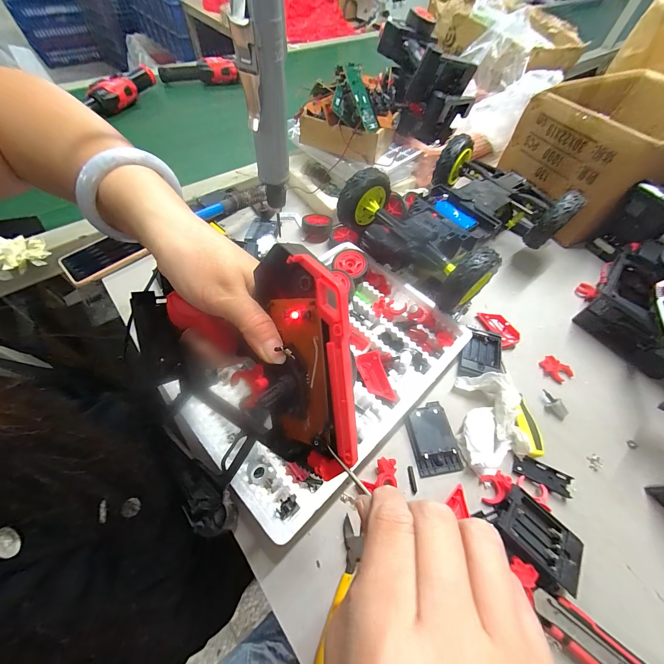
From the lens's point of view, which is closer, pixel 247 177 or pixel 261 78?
pixel 261 78

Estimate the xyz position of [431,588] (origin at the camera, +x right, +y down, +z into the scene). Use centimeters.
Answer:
(3.4, 8.9, 9.8)

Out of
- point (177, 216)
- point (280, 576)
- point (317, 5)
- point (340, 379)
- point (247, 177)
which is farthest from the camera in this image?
point (317, 5)

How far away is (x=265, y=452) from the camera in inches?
12.24

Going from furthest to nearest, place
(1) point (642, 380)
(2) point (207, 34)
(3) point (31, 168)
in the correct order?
(2) point (207, 34) > (1) point (642, 380) > (3) point (31, 168)

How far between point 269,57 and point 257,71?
0.043 ft

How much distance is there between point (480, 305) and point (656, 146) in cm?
32.8

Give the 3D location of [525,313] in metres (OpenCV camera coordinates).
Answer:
(0.320, -0.030, 0.468)

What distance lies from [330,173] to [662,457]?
2.254ft

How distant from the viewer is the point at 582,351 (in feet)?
1.426

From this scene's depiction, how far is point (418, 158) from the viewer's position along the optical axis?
0.565m

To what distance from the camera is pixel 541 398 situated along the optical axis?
387mm

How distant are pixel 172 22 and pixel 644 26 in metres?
2.232

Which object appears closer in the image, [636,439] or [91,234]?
[636,439]

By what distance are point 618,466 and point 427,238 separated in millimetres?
372

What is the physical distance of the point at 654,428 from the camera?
1.220 feet

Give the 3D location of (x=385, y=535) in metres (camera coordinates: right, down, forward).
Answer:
(0.021, 0.081, 0.113)

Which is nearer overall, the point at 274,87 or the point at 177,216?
the point at 177,216

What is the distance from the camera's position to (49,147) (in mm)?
207

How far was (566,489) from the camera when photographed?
32.5 centimetres

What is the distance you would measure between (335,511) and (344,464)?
18.1 cm

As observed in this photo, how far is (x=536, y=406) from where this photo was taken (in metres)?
0.385

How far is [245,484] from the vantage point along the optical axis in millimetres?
289
